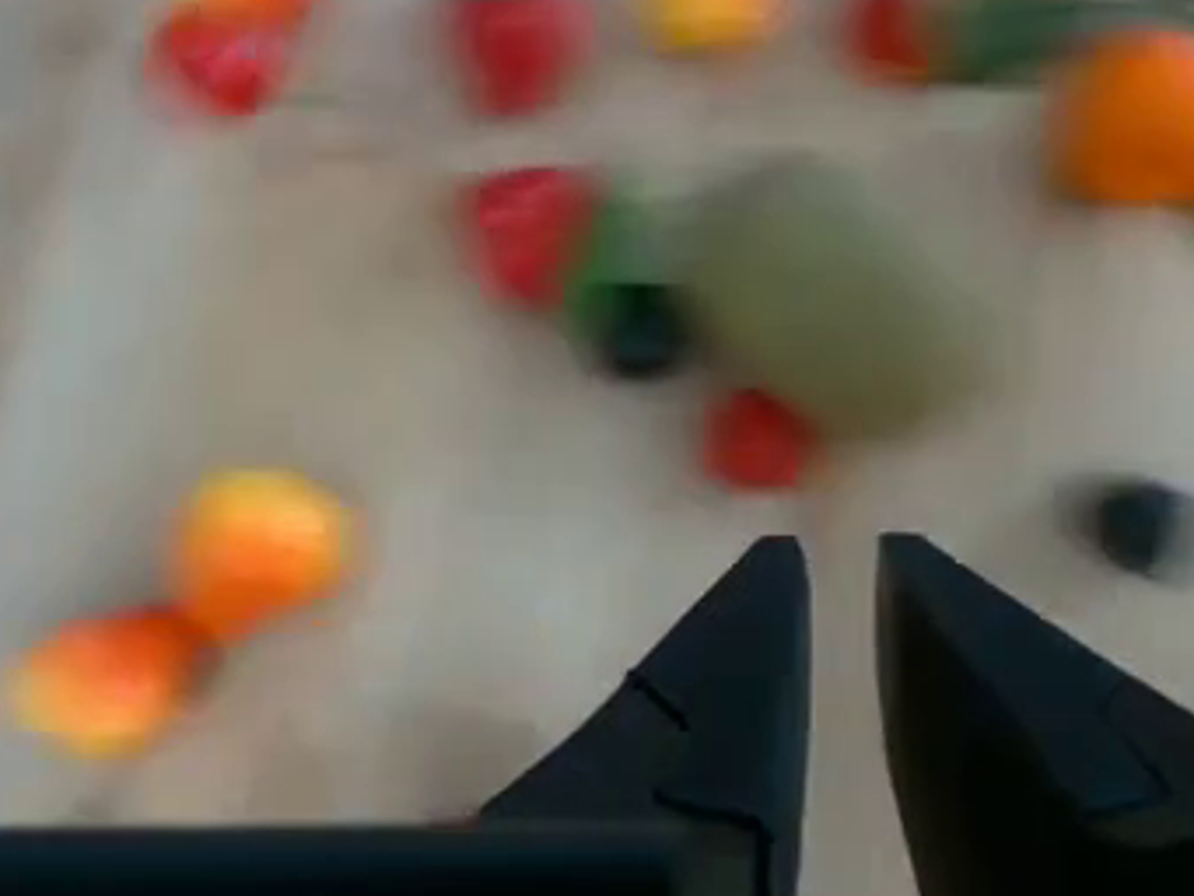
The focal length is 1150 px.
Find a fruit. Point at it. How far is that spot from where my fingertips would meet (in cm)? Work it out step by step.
Where the fingertips would meet: pixel (865, 601), depth ≈ 10.9 cm
Fruit: pixel (257, 554), depth ≈ 22.6 cm
Forward = object depth - fingertip depth = 22.6 - 10.9 = 11.7 cm
Right of the fingertips ≈ -10.9 cm
Down from the fingertips ≈ 1.1 cm
Total distance = sqrt(forward^2 + right^2 + down^2) = sqrt(11.7^2 + (-10.9)^2 + 1.1^2) = 16.0 cm
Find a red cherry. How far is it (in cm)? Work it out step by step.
Position in the image: (754, 432)
Edges: (709, 421), (800, 467)
Size in the image = sqrt((800 - 709)^2 + (467 - 421)^2) = 102 px
Actual size ≈ 2.2 cm
Distance = focal length * actual size / size in the image = 1150 * 2.2 / 102 = 24.8 cm
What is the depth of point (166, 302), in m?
0.26
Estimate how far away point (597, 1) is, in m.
0.28
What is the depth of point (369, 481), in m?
0.26
